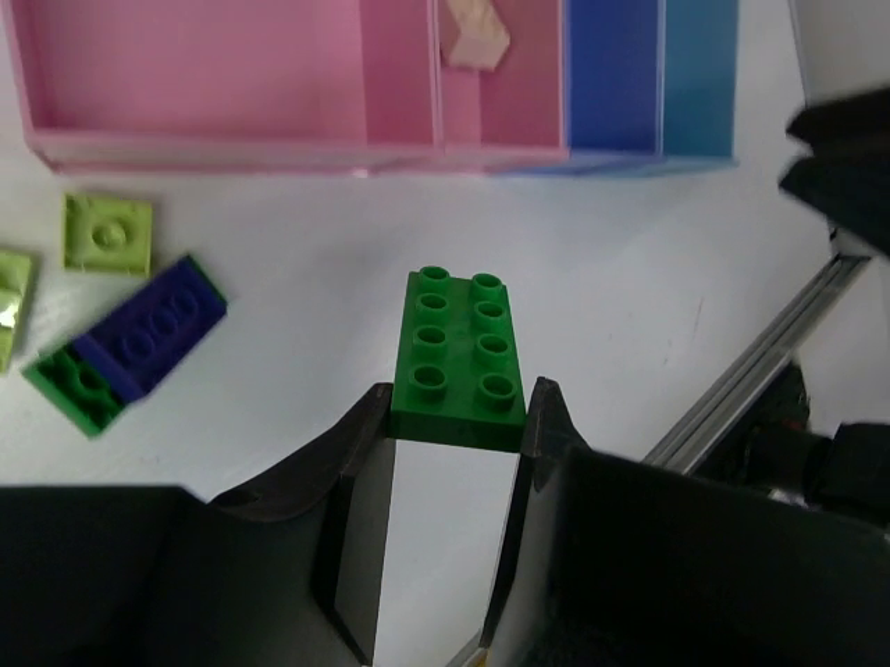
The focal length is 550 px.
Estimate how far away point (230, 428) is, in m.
0.278
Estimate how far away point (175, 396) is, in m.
0.262
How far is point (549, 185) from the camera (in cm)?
36.7
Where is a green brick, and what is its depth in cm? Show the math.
Position in the image: (70, 382)
Edges: (43, 357), (109, 423)
Size in pixels = sqrt((109 - 43)^2 + (423 - 357)^2) = 93 px
Real size ≈ 3.0 cm
Distance = focal length * real size / size in pixels = 550 * 3.0 / 93 = 17.7 cm
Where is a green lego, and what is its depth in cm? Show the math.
Position in the image: (459, 382)
Edges: (399, 350), (518, 366)
Size in pixels = sqrt((518 - 399)^2 + (366 - 350)^2) = 120 px
Real size ≈ 3.1 cm
Distance = focal length * real size / size in pixels = 550 * 3.1 / 120 = 14.2 cm
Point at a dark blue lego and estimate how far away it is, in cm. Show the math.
Position in the image: (141, 341)
Edges: (130, 298), (179, 362)
Size in pixels = sqrt((179 - 130)^2 + (362 - 298)^2) = 81 px
Real size ≈ 3.0 cm
Distance = focal length * real size / size in pixels = 550 * 3.0 / 81 = 20.4 cm
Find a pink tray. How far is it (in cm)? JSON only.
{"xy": [134, 84], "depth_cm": 23.5}
